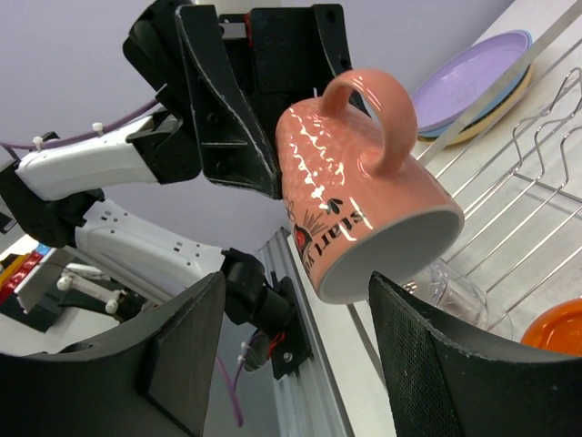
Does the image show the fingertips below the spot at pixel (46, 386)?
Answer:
No.
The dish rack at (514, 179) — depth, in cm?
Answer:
Approximately 41.4cm.
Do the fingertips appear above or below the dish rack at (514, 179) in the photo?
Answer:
Below.
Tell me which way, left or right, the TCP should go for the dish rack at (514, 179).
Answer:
Right.
